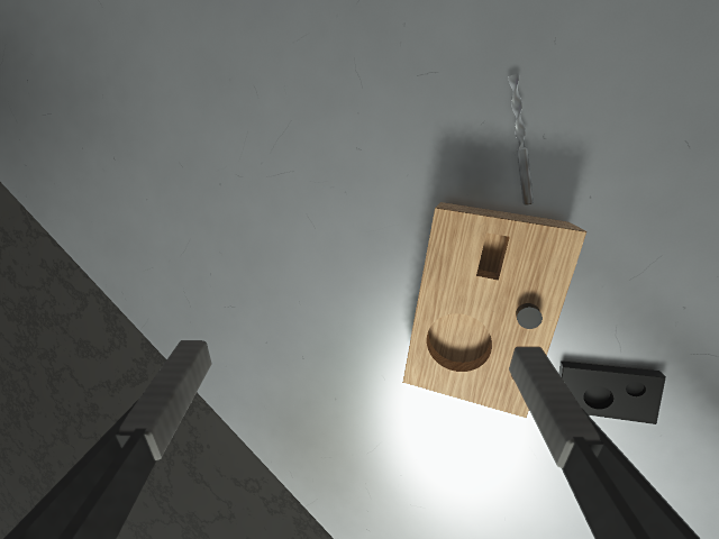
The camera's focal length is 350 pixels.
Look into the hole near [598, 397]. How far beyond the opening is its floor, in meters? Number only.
0.007

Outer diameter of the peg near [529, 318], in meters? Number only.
0.014

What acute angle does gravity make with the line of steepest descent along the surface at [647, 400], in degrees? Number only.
89

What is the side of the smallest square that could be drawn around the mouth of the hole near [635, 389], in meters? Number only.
0.012

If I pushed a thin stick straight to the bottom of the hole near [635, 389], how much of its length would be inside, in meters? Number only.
0.003

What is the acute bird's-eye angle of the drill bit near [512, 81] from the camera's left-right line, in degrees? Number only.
77

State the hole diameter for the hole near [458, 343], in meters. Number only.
0.044

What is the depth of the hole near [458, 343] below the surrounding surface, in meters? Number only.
0.013

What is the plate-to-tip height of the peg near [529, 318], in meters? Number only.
0.007

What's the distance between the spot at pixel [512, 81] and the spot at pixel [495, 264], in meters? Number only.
0.118

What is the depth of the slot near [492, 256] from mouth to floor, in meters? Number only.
0.018

